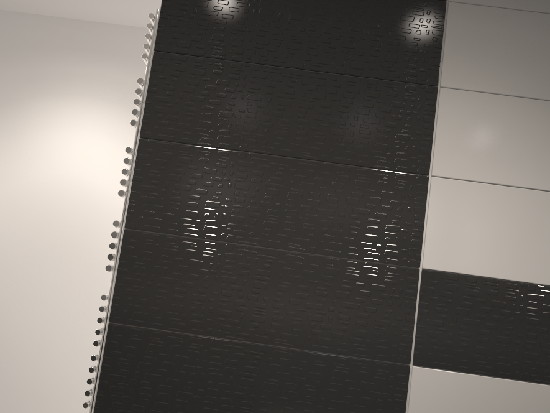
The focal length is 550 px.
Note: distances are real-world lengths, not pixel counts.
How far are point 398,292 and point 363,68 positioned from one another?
2.26 ft

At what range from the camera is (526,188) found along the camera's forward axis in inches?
65.8

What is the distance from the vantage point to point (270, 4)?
1725 millimetres

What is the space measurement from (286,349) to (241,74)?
2.76 feet

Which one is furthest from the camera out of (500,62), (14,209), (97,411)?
(14,209)

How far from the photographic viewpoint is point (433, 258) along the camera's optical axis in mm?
1642

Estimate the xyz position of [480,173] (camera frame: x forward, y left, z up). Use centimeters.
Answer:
(167, -62, 10)

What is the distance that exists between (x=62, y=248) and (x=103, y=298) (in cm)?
128

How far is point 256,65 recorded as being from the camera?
170 cm

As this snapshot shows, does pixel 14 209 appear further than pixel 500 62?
Yes

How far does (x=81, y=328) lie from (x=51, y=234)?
1.67 ft

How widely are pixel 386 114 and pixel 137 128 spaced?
78 cm

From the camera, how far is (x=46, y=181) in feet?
9.40

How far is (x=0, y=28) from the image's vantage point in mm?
2952

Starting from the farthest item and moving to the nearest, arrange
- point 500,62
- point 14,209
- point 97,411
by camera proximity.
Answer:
point 14,209 > point 500,62 > point 97,411

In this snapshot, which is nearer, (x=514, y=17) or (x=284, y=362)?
(x=284, y=362)

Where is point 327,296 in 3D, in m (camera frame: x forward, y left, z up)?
(1.63, -0.16, -0.27)

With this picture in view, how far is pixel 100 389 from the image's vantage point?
160 cm

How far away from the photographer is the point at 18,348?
9.11 ft

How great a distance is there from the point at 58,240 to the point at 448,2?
2.16 meters

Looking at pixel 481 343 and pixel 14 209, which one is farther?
pixel 14 209

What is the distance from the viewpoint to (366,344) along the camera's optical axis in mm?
1616

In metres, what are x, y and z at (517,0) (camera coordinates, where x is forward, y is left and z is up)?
(1.73, -0.76, 0.65)
